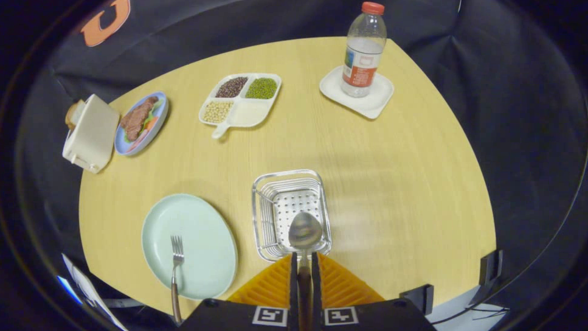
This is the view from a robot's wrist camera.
more distant: the table at (391, 191) or the white coaster at (373, 104): the white coaster
more distant: the spot at pixel (242, 90) or the plate at (202, 233): the spot at pixel (242, 90)
more distant: the spot at pixel (229, 83) or the spot at pixel (230, 223): the spot at pixel (229, 83)
more distant: the spot at pixel (205, 182) or the spot at pixel (424, 186): the spot at pixel (205, 182)
range to the spot at pixel (429, 195): 25.5 centimeters
distance the plate at (202, 233) to the table at (391, 191): 30.1 centimeters
the spot at pixel (430, 203) depth: 24.8 centimeters
the spot at pixel (429, 195) / the spot at pixel (229, 83) distance: 47.4 centimeters
